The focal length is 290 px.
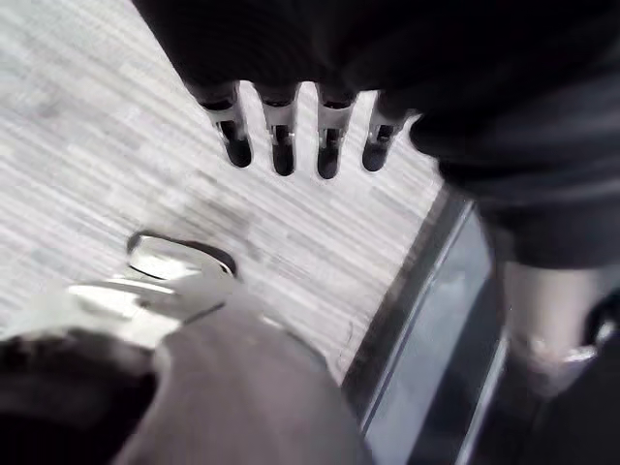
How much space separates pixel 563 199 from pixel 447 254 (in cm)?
49.4

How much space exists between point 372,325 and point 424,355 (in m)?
0.13

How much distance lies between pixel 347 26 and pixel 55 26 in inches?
27.50

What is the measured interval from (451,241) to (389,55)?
52.6 centimetres

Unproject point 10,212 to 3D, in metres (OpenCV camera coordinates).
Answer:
(-0.494, -0.045, 0.466)

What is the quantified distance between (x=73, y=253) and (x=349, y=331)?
0.51 metres

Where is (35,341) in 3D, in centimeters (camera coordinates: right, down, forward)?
(-12.4, 4.4, 12.7)

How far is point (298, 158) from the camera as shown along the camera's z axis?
594mm

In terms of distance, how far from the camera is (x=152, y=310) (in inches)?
5.91

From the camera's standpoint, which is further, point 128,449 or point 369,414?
point 369,414

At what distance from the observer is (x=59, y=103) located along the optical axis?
0.49 metres

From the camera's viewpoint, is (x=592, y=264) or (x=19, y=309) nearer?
(x=592, y=264)

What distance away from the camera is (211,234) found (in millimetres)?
547

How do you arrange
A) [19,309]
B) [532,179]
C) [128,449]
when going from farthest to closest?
[19,309]
[128,449]
[532,179]

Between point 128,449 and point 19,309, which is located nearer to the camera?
point 128,449

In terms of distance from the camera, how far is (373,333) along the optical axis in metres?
0.62

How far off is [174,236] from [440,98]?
548 mm

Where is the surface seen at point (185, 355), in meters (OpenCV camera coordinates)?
(-0.055, 0.047, 0.121)

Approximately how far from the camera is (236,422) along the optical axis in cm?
10.6

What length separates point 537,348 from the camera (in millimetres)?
116

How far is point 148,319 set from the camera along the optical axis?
142 millimetres

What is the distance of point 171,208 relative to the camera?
530mm

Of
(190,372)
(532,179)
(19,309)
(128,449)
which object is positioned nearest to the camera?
(532,179)
